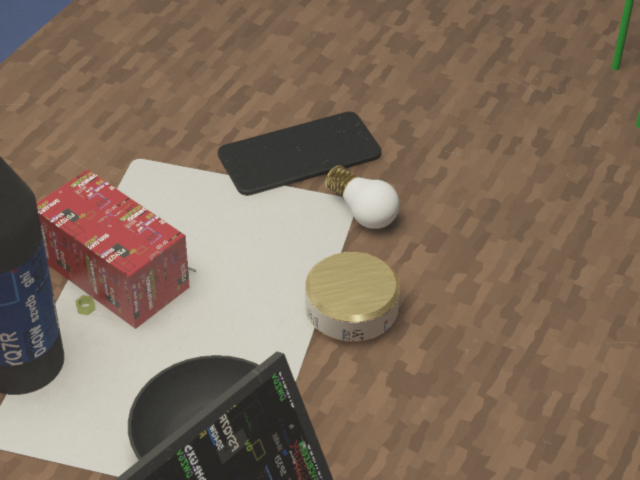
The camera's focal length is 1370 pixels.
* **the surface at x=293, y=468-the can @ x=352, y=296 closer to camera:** surface at x=293, y=468
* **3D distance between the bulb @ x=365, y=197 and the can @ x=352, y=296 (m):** 0.12
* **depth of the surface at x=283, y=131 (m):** 1.40
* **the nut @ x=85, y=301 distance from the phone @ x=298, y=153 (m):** 0.28
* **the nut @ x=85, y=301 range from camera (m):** 1.24
